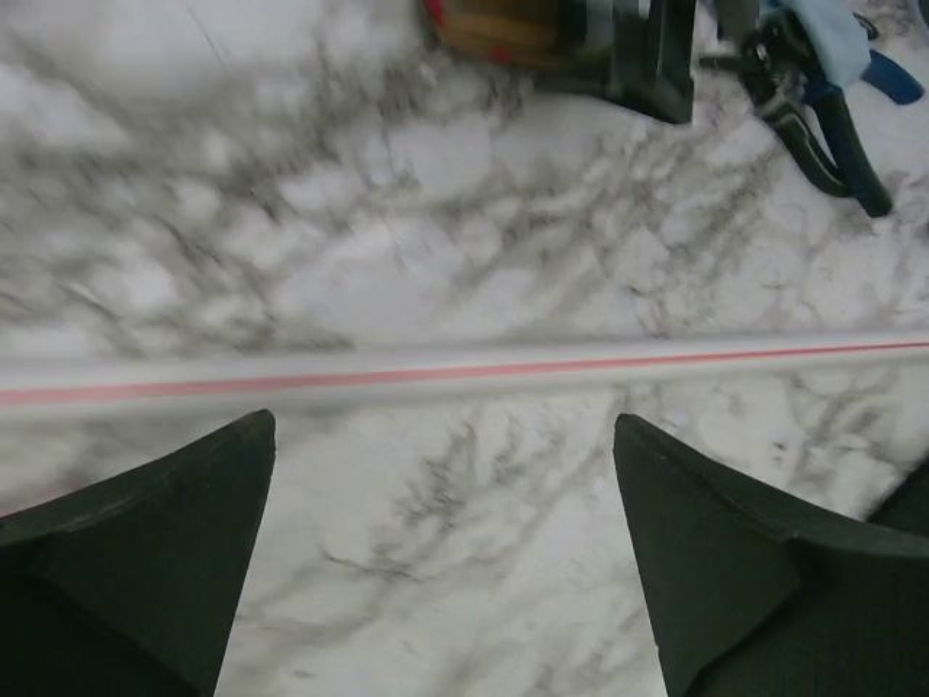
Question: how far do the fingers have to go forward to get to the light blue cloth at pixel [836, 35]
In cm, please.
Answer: 30.5 centimetres

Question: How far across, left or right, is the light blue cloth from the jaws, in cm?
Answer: 24.1 centimetres to the right

